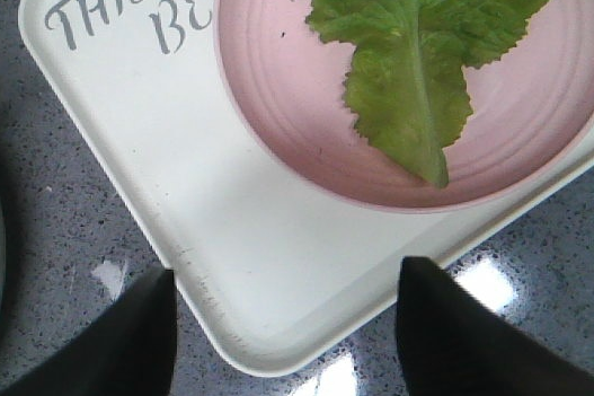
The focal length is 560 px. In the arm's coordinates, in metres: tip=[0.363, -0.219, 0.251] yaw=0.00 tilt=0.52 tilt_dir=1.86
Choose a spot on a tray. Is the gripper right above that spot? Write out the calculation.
Tray: at (285, 266)
Where the gripper would land: (330, 256)
Error right in the picture ≈ -0.023 m
Error up in the picture ≈ -0.005 m
Picture right, in the arm's axes = (cos(yaw), sin(yaw)) = (cos(0.00), sin(0.00)) = (1.000, 0.000)
Picture up, in the arm's axes = (-sin(yaw), cos(yaw)) = (0.000, 1.000)
Move = error right · picture right + error up · picture up = -0.023 · (1.000, 0.000) + (-0.005) · (0.000, 1.000) = (-0.023, -0.005) m
New position = tip + move = (0.363, -0.219) + (-0.023, -0.005) = (0.340, -0.224) m
Distance to move = √((-0.023)² + (-0.005)²) = 0.024 m
Lined up (within 0.02 m)? 0.024 ≥ 0.02, so no
